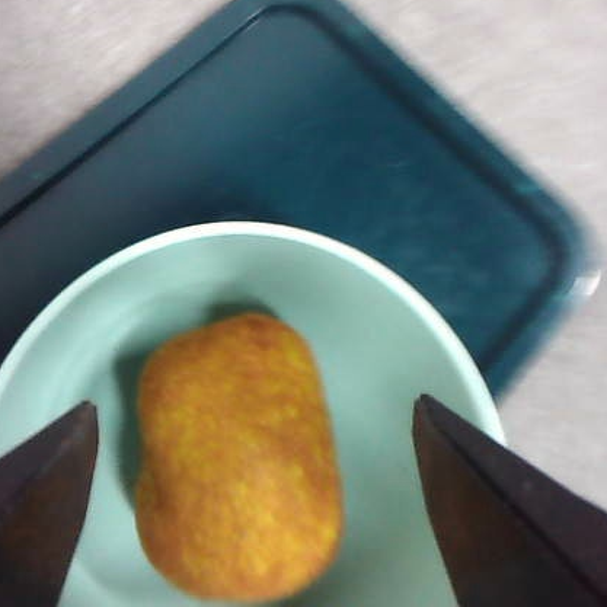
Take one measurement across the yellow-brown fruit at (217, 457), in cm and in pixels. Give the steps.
Actual size ≈ 5.2 cm
Opposite edges: (140, 457), (335, 457)
Apparent size = 335 - 140 = 195 px
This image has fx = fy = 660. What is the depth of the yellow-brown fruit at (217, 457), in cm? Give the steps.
Distance from the camera = focal length · actual size / apparent size = 660 · 5.2 / 195 = 17.6 cm
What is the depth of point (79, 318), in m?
0.166
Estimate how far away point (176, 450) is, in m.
0.166
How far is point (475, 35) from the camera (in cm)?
26.7
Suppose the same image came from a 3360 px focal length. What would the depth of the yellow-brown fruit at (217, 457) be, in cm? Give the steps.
Distance from the camera = focal length · actual size / apparent size = 3360 · 5.2 / 195 = 89.6 cm
